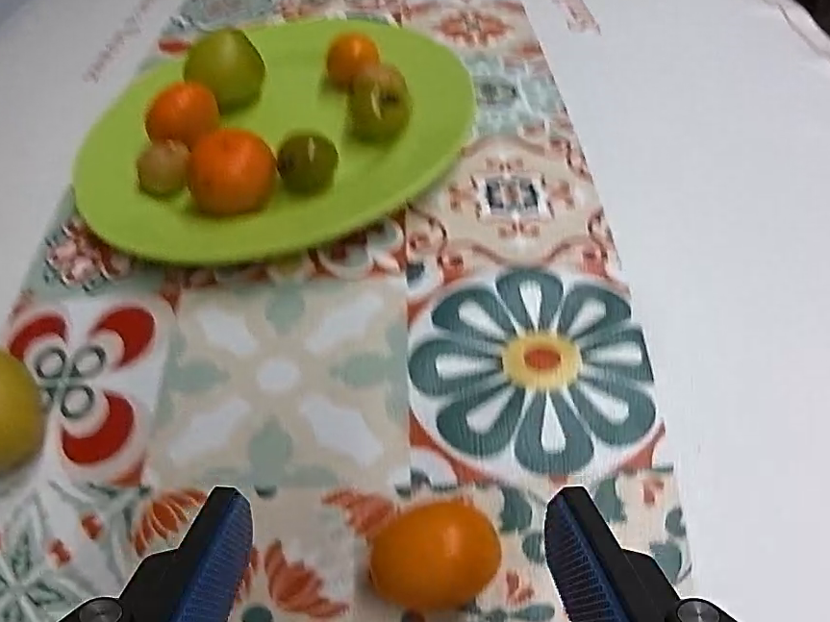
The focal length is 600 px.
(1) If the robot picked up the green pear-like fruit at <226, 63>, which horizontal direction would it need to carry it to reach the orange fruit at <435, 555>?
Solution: Right.
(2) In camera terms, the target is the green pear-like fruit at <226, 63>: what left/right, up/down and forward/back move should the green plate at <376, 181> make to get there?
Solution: Left: 0.084 metres; up: 0.080 metres; forward: 0.033 metres.
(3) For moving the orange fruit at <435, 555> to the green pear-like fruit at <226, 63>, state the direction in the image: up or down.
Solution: Up.
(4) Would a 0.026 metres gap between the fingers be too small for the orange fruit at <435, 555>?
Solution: Yes.
